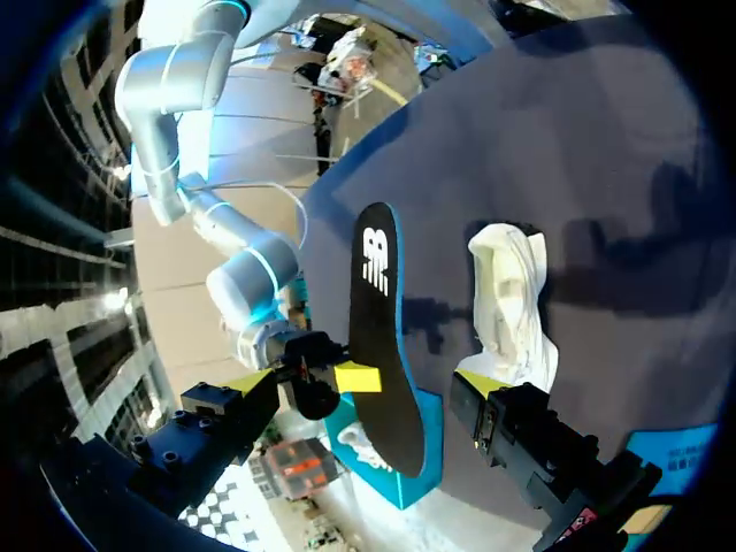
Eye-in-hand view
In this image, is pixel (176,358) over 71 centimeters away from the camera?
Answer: yep
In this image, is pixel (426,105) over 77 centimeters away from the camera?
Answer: nope
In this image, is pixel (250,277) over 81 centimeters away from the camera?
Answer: nope
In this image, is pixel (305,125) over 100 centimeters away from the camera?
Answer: yep
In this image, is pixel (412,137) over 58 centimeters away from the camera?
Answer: nope
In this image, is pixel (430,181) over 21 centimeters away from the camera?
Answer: yep
